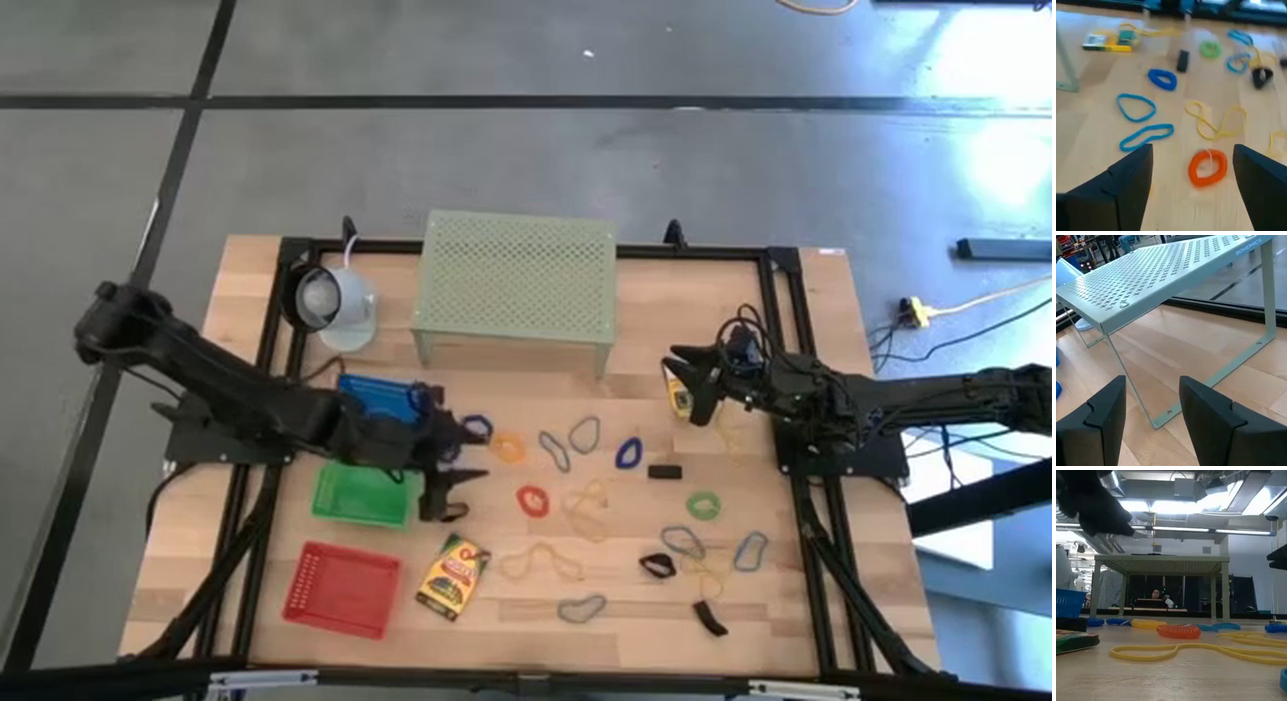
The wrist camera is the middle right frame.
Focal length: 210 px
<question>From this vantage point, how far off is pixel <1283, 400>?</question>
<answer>About 25.0 cm.</answer>
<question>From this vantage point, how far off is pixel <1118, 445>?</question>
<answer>About 8.1 cm.</answer>
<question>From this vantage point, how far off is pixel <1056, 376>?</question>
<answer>About 41.6 cm.</answer>
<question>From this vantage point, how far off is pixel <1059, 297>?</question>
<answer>About 33.2 cm.</answer>
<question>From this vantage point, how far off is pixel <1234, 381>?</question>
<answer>About 28.9 cm.</answer>
